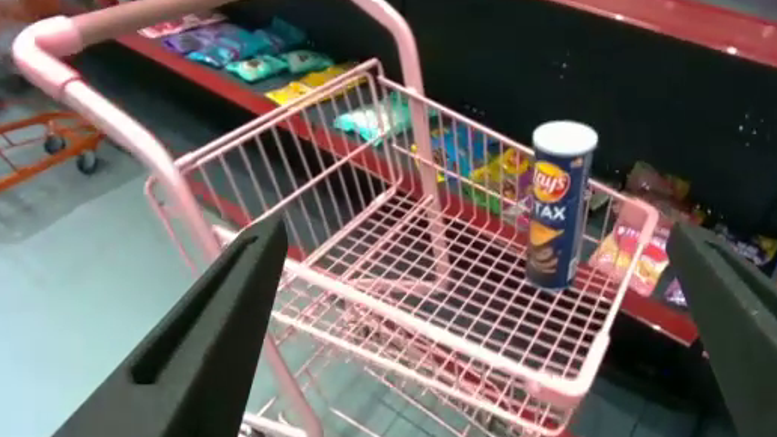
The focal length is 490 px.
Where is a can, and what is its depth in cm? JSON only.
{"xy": [559, 204], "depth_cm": 54.9}
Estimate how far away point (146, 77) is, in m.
2.034
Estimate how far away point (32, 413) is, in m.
1.113
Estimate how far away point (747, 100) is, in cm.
81.1
